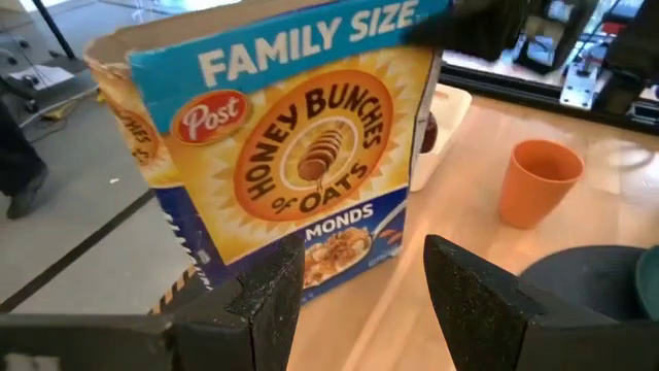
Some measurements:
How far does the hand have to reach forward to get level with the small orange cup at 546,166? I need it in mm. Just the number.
321

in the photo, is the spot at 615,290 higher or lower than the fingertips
lower

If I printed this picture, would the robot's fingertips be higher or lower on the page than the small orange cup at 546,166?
lower

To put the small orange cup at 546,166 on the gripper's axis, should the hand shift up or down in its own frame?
down

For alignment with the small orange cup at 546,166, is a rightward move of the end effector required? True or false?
true

